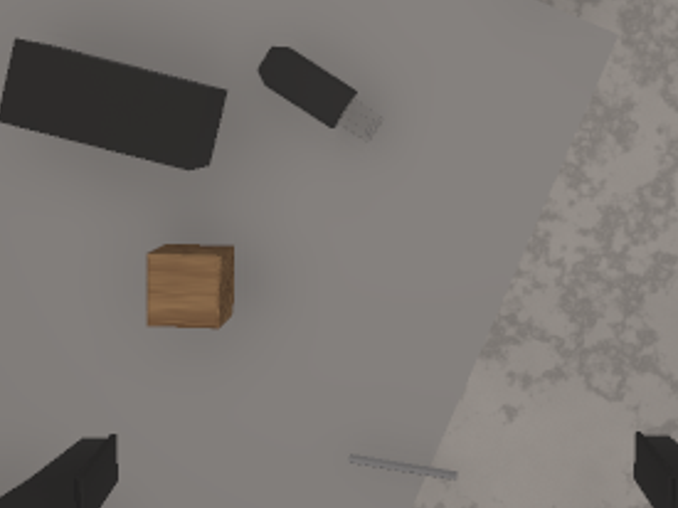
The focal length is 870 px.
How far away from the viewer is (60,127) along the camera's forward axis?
33.4 cm

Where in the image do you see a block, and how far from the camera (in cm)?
[191,287], 34.3 cm

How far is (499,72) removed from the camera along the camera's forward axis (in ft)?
1.138

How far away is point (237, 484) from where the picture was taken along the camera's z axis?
15.16 inches

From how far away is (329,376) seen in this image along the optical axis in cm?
37.4

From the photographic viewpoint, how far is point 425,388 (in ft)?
1.217

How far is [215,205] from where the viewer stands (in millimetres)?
367

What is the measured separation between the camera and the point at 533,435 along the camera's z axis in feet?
1.215

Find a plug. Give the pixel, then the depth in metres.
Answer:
(316, 92), 0.341 metres

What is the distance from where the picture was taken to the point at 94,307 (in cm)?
37.8
